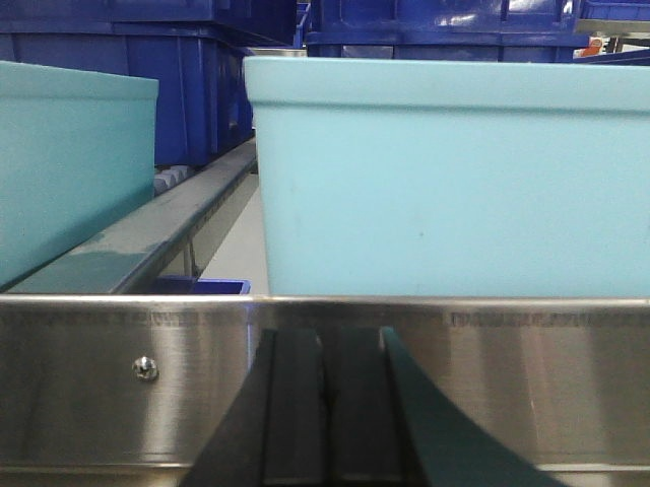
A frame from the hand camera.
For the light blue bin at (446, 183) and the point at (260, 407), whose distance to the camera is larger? light blue bin at (446, 183)
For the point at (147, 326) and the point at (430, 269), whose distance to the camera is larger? point at (430, 269)
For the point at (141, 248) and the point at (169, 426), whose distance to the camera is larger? point at (141, 248)
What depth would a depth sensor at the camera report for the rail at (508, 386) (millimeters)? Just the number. 214
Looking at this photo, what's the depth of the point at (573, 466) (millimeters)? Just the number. 216
